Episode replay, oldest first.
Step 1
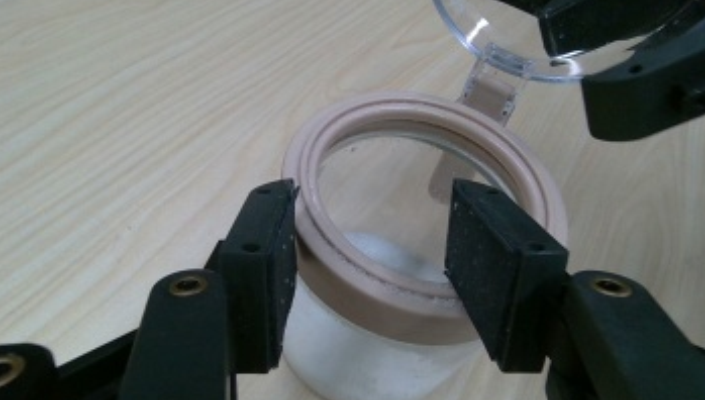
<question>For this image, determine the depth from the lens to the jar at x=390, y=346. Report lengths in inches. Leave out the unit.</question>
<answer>4.8</answer>
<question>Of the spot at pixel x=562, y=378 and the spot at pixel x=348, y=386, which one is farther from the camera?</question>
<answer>spot at pixel x=348, y=386</answer>
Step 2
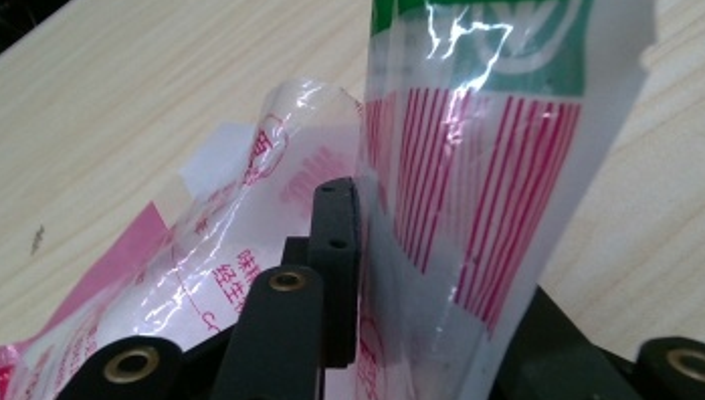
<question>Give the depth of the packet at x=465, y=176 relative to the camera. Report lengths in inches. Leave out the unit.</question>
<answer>2.1</answer>
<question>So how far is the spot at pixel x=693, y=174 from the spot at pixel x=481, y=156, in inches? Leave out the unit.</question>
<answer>4.1</answer>
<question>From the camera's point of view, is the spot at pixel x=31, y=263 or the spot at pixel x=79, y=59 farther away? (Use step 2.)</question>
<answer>spot at pixel x=79, y=59</answer>
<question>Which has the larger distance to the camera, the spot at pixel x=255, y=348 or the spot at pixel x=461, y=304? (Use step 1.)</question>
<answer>spot at pixel x=461, y=304</answer>
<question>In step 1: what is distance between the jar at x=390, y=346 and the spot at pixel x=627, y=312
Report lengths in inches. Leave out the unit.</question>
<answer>2.7</answer>
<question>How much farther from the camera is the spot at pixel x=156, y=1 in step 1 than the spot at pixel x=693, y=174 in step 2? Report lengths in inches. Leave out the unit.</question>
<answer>8.1</answer>
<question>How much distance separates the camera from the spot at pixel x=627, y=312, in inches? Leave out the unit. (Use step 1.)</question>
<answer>2.5</answer>
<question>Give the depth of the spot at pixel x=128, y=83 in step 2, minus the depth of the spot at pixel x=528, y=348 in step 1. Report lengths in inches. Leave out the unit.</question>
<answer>6.6</answer>
